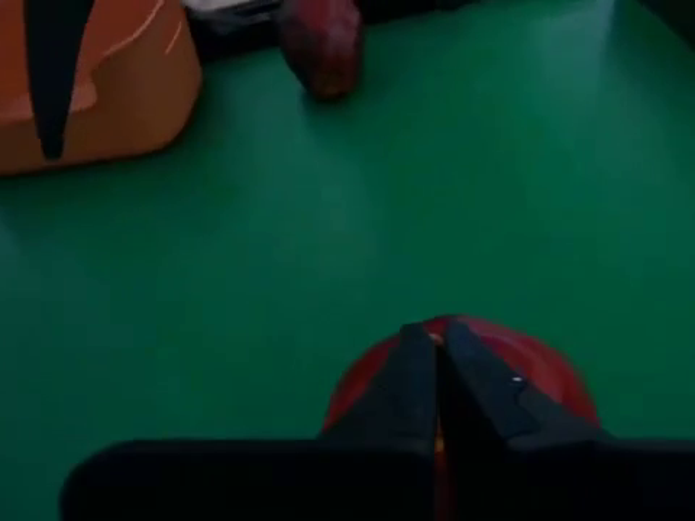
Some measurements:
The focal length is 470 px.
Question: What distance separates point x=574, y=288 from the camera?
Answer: 21.0 cm

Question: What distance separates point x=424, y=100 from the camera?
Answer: 33.3 cm

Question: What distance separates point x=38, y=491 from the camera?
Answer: 21.3 cm

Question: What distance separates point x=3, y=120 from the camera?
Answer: 32.5 cm

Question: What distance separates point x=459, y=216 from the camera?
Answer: 25.5 cm

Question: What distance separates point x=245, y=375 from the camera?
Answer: 22.4 cm

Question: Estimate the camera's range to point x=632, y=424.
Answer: 16.7 cm

